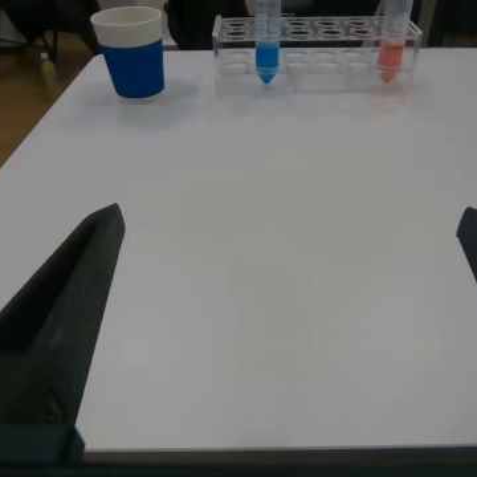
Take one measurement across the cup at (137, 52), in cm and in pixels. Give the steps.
Actual span ≈ 6.3 cm
Edges: (103, 53), (161, 52)
Span in the image = √((161 - 103)² + (53 - 52)²) = 58 px
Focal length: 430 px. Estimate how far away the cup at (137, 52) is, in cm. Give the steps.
Depth = focal length · actual span / span in the image = 430 · 6.3 / 58 = 46.7 cm
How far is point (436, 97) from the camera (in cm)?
51.8
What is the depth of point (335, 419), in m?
0.221
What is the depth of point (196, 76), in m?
0.571
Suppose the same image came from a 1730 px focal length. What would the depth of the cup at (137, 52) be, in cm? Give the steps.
Depth = focal length · actual span / span in the image = 1730 · 6.3 / 58 = 187.9 cm
